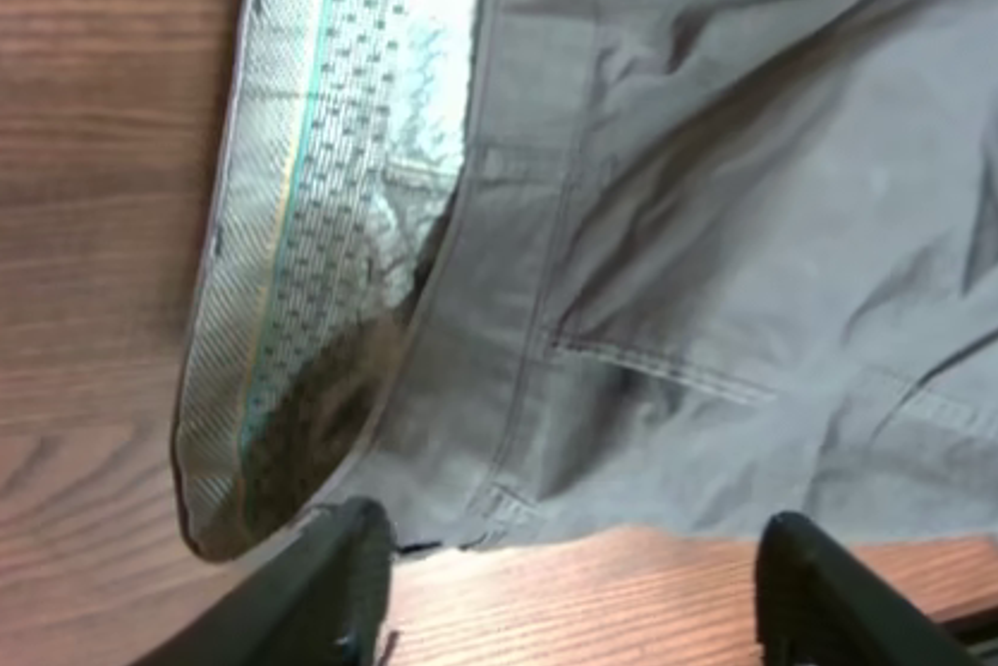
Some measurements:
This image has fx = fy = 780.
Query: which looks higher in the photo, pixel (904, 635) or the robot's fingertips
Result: the robot's fingertips
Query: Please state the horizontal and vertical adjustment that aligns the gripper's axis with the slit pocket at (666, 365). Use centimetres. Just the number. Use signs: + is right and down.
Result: 2.9, 7.2
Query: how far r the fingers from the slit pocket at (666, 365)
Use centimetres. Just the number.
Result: 16.7
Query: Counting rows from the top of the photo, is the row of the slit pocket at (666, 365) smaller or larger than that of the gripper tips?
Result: smaller
